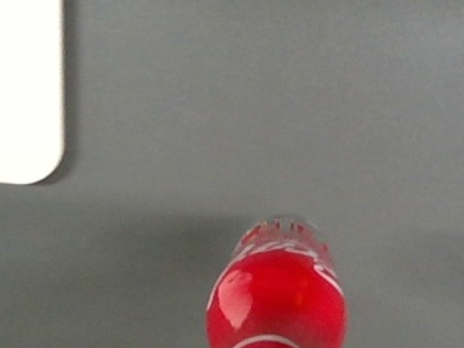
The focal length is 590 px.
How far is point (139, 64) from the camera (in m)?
0.466
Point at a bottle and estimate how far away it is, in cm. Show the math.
Position in the image: (277, 306)
Endpoints: (209, 341), (343, 341)
Size in pixels = 343 − 209 = 134 px
Physical size ≈ 4.4 cm
Distance = focal length × physical size ÷ size in pixels = 590 × 4.4 ÷ 134 = 19.4 cm
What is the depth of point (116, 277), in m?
0.506
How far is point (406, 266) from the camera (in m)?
0.495
